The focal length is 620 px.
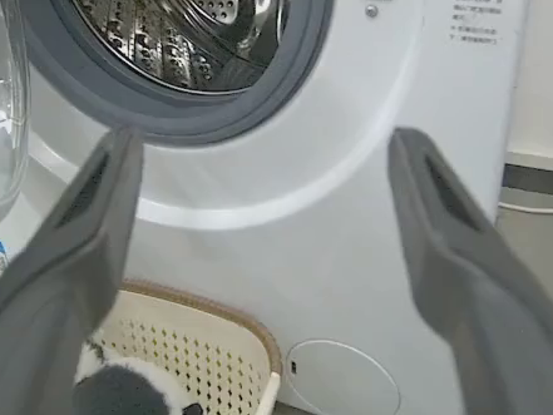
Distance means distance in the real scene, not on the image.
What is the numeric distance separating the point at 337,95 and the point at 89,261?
0.40 m

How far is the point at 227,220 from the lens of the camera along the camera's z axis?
1.869 feet

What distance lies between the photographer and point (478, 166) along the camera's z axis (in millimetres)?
437

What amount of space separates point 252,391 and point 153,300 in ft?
0.43

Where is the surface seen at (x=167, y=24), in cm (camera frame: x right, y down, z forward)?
(-15.0, -25.1, 81.4)

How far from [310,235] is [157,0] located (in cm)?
44.4

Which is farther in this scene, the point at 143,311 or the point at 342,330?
the point at 143,311

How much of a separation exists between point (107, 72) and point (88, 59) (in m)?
0.02

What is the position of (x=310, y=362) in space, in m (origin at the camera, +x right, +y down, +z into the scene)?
(0.032, 0.147, 0.624)

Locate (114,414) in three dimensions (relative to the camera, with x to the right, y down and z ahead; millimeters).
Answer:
(-142, 178, 563)

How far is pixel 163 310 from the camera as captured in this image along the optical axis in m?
0.65

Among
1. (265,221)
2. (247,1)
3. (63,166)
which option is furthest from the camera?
(247,1)

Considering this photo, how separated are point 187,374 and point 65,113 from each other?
30.2cm

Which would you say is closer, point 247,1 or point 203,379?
point 203,379

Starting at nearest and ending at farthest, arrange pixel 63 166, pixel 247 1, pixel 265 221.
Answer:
pixel 265 221 < pixel 63 166 < pixel 247 1

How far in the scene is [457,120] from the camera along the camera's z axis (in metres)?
0.42

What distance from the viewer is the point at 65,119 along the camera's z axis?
59.8 cm

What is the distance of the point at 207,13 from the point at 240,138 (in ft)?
1.36

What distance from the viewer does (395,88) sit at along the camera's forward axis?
44.4 centimetres

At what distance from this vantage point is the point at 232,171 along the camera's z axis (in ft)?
1.80

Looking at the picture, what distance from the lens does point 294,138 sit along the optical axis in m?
0.51

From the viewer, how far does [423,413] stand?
1.988ft
